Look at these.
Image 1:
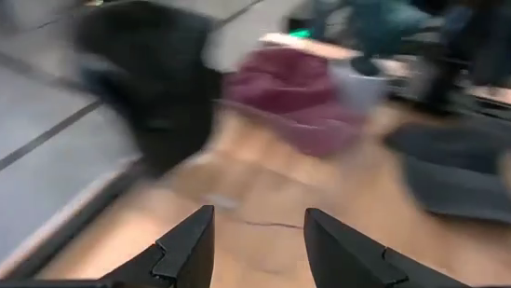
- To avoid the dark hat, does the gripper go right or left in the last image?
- Left
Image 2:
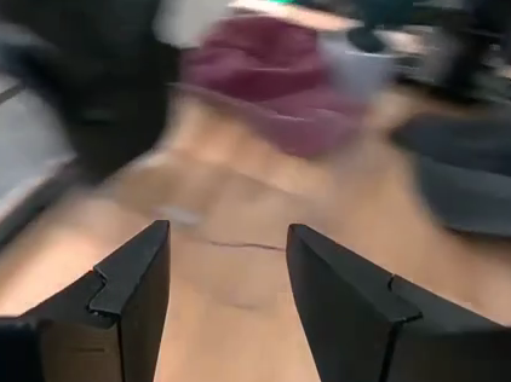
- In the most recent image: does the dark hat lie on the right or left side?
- Right
